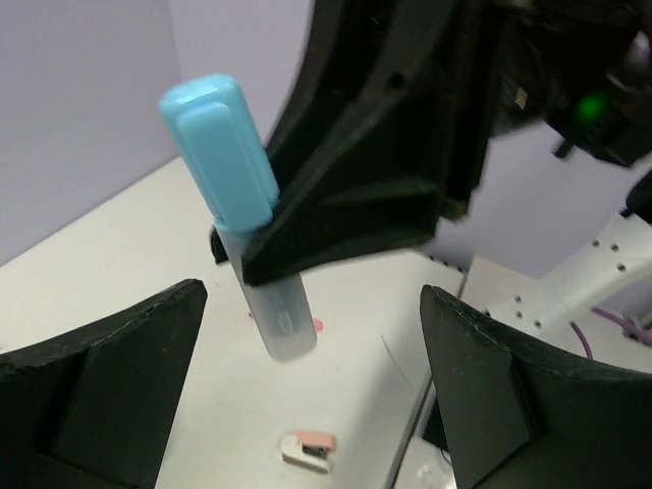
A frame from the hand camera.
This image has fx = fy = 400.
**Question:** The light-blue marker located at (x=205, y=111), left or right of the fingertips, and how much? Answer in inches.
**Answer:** Probably 1.0 inches to the left.

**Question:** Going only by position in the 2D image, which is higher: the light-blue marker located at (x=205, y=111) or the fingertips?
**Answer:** The light-blue marker located at (x=205, y=111) is higher in the 2D image.

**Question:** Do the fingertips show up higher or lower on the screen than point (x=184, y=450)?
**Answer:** The fingertips are higher in the 2D image.

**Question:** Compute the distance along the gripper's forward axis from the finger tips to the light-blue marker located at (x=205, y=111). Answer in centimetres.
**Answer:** 1.2 centimetres from the fingertips.

